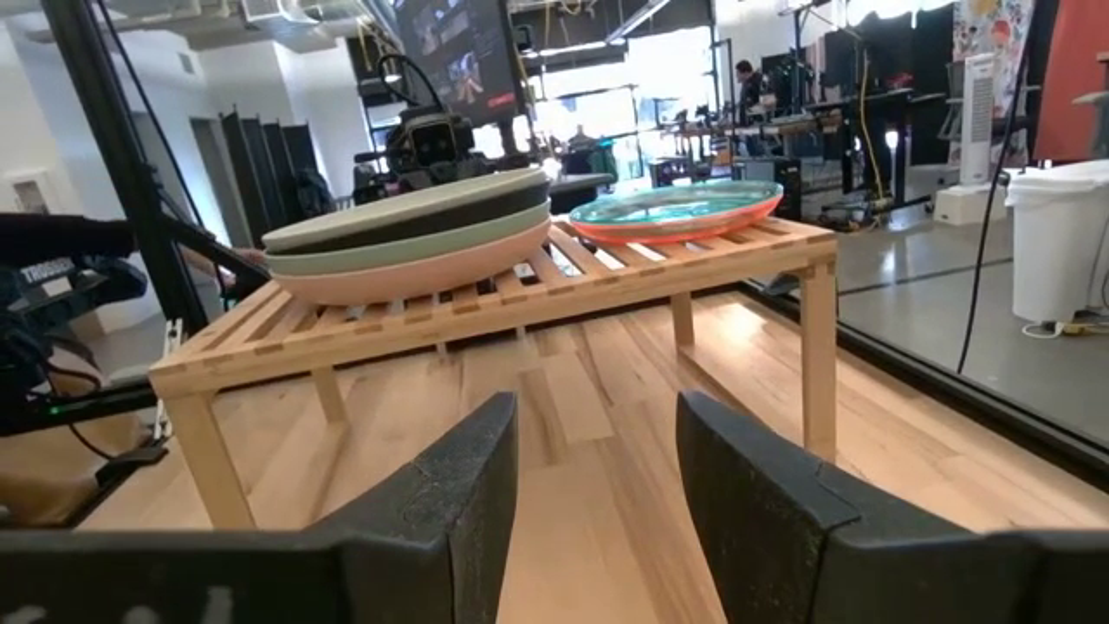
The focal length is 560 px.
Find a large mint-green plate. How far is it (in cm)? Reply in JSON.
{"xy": [409, 250], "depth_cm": 32.2}
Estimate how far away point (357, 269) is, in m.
0.325
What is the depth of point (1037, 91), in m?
4.088
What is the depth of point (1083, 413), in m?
1.716
